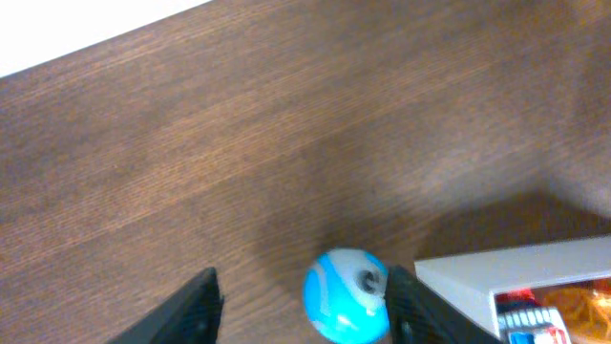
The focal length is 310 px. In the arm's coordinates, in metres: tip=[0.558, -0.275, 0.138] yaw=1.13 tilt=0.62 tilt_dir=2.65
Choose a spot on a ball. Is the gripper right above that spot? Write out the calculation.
Ball: at (345, 285)
Where the gripper would land: (297, 247)
Error right in the picture ≈ 0.024 m
Error up in the picture ≈ -0.013 m
Picture right, in the arm's axes = (cos(yaw), sin(yaw)) = (cos(1.13), sin(1.13)) = (0.427, 0.904)
Picture up, in the arm's axes = (-sin(yaw), cos(yaw)) = (-0.904, 0.427)
Move = error right × picture right + error up × picture up = 0.024 × (0.427, 0.904) + (-0.013) × (-0.904, 0.427) = (0.022, 0.016) m
Goal = tip + move = (0.558, -0.275) + (0.022, 0.016) = (0.580, -0.259) m
Distance to move = √(0.022² + 0.016²) = 0.027 m
Lined up (within 0.02 m)? 0.027 ≥ 0.02, so no
